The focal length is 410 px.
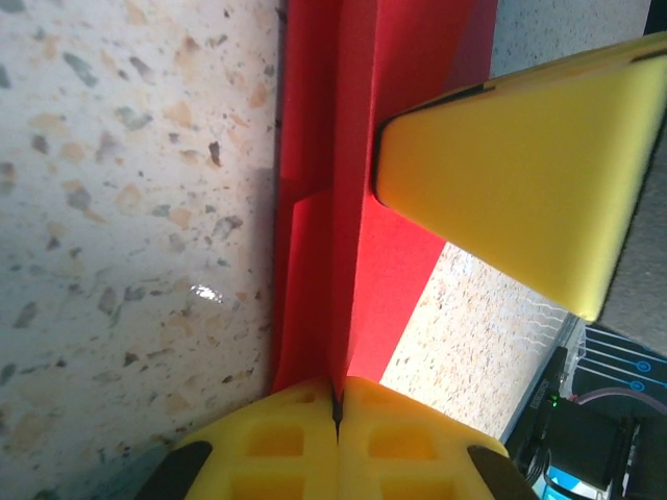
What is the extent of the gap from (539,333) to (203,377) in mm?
332

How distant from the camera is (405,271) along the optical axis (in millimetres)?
120

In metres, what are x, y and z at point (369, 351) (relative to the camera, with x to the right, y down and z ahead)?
(0.010, 0.028, 0.113)

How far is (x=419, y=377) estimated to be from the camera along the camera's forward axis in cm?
14.8

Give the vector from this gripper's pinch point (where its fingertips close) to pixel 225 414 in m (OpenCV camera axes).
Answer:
(-0.022, -0.003, -0.017)

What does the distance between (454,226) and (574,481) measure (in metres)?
0.402

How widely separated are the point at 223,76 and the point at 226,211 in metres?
0.021

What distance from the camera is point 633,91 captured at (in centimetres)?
4.9

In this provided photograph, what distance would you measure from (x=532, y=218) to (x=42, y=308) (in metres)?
0.065

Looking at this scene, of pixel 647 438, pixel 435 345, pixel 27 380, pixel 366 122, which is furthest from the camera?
pixel 647 438

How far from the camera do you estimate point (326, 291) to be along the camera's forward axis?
0.285 feet

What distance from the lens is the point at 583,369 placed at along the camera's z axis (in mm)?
651

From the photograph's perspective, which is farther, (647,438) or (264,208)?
(647,438)

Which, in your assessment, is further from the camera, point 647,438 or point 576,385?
point 576,385

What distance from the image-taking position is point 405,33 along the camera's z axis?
97mm

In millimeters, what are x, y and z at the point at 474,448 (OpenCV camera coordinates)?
(21, 30, 61)

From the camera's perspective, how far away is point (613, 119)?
50 mm

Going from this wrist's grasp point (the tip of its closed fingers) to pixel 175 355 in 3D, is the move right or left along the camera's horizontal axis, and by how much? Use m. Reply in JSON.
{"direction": "left", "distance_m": 0.026}

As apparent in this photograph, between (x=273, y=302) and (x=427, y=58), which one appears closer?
(x=273, y=302)

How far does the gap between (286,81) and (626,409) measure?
1.424ft

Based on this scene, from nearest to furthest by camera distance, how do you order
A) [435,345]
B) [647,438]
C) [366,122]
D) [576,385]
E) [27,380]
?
[27,380] < [366,122] < [435,345] < [647,438] < [576,385]

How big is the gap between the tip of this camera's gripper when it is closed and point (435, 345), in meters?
0.070

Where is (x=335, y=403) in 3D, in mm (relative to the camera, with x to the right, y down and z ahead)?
(0, 29, 76)

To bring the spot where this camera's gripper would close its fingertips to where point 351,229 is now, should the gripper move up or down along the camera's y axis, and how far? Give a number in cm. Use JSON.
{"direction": "up", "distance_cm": 3.8}

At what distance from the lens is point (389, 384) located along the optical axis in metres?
0.129

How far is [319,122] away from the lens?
76 mm

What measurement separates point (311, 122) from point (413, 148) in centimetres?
2.0
